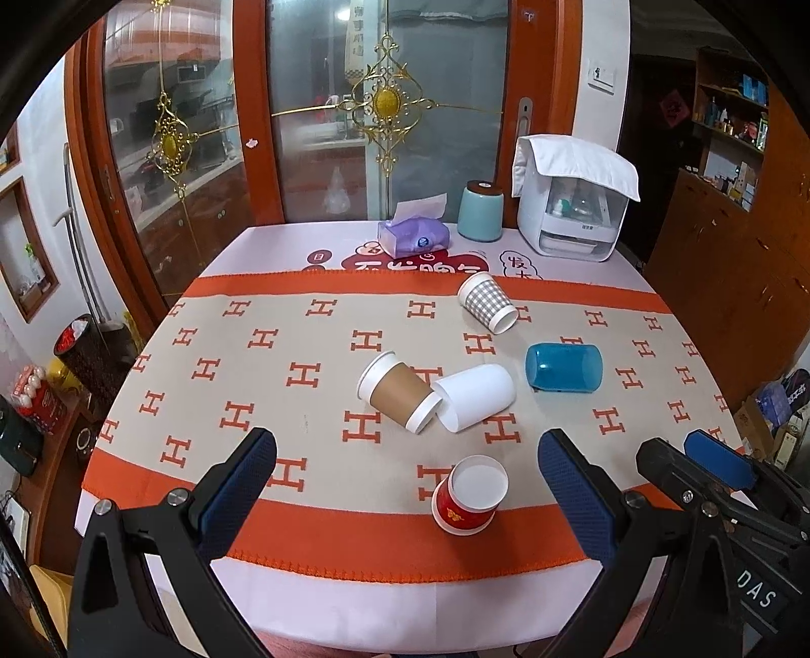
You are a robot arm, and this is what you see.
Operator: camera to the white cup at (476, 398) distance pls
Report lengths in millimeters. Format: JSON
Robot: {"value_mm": 342}
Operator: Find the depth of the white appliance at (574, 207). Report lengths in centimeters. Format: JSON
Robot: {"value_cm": 59.8}
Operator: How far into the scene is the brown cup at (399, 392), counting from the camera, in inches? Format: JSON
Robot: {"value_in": 13.3}
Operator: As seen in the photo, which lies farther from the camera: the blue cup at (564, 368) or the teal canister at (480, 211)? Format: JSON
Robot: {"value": "teal canister"}
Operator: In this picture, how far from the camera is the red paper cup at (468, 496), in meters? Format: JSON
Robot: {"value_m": 0.239}
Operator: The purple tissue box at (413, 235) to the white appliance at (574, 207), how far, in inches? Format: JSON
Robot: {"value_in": 15.4}
